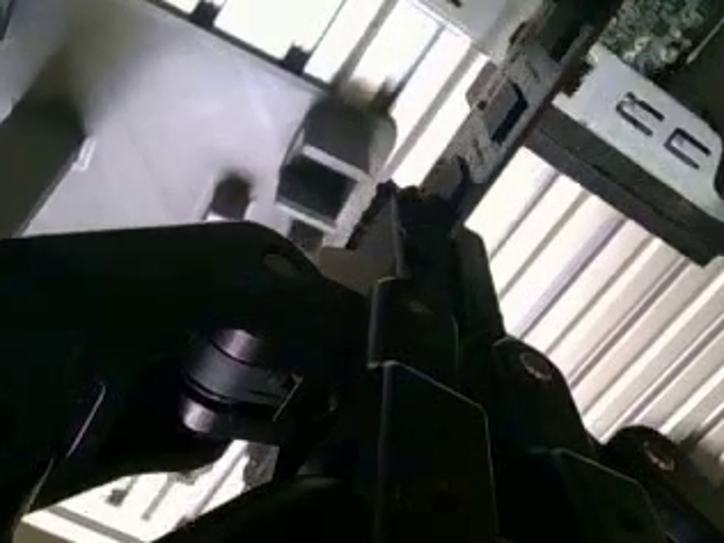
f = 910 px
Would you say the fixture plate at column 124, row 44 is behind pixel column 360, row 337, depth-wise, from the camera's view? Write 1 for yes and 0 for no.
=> 1
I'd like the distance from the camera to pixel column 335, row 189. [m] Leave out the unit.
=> 0.373
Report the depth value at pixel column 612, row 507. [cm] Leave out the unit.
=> 8.9
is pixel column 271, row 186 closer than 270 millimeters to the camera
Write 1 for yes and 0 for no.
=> 0
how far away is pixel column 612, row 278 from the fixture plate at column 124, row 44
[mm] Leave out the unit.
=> 239
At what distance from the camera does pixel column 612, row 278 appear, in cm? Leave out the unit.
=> 42.3
